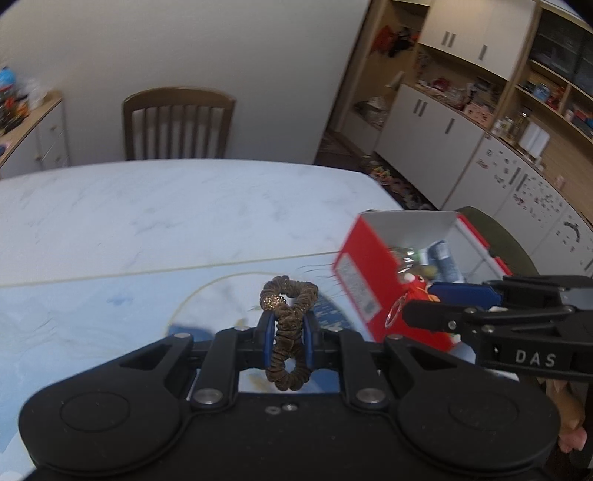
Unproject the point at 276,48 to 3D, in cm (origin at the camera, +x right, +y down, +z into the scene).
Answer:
(-6.3, -88.2, 95.3)

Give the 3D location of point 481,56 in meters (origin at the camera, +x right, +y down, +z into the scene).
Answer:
(1.451, -1.490, 1.305)

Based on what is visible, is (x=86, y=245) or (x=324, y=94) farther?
(x=324, y=94)

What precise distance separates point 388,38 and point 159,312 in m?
3.326

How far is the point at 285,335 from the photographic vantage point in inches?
5.72

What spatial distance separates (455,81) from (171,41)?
241.6 cm

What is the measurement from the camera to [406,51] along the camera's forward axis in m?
2.205

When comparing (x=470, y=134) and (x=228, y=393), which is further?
(x=470, y=134)

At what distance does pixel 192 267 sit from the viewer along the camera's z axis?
0.361 meters

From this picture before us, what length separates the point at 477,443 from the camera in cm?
3.7

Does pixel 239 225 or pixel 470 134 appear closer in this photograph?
pixel 239 225

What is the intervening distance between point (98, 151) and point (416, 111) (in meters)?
2.399

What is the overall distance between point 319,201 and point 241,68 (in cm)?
84.1

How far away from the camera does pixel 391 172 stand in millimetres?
2513

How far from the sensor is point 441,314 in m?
0.139

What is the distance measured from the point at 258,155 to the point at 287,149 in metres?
0.160

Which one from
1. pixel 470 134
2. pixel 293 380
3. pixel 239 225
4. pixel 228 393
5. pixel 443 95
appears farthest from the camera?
pixel 443 95

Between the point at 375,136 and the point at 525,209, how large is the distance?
5.513 feet

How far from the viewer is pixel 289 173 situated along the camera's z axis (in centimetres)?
61.0

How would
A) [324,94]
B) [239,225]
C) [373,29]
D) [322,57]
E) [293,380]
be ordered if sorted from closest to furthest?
[293,380] < [239,225] < [322,57] < [324,94] < [373,29]

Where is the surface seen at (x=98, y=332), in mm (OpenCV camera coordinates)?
(-223, 93, 255)

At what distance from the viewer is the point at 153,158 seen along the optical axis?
1.017 m

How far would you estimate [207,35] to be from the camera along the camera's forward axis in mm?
808
